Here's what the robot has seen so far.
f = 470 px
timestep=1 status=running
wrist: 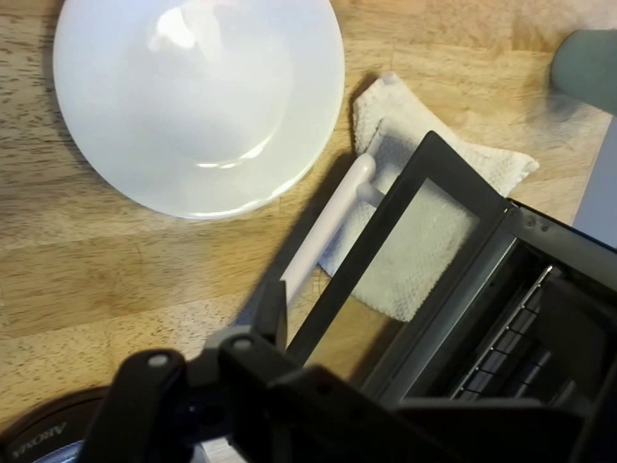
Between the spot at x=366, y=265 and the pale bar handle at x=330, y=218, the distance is 44 mm.
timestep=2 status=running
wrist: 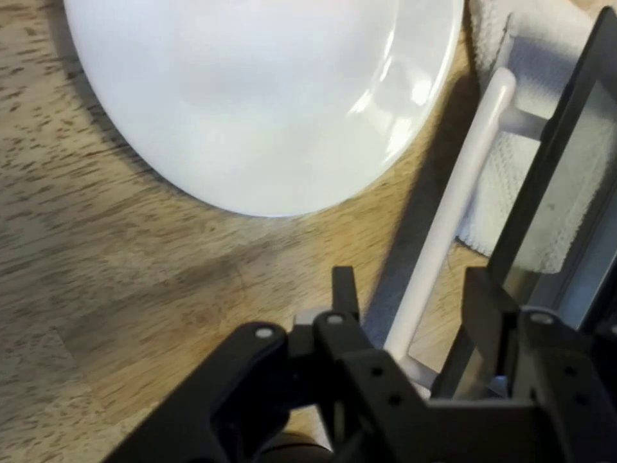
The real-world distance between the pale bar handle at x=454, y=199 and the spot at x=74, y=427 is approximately 216 mm.
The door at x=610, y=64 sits 236 mm from the camera.
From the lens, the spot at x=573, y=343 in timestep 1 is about 135 mm away.
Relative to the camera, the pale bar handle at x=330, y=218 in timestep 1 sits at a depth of 345 mm.
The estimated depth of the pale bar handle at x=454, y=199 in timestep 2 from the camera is 253 mm.
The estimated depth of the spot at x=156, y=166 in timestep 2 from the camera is 170 mm.
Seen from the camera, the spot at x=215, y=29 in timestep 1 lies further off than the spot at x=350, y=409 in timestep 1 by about 185 mm.
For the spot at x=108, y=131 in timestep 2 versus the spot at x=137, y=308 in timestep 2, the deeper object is the spot at x=137, y=308 in timestep 2.
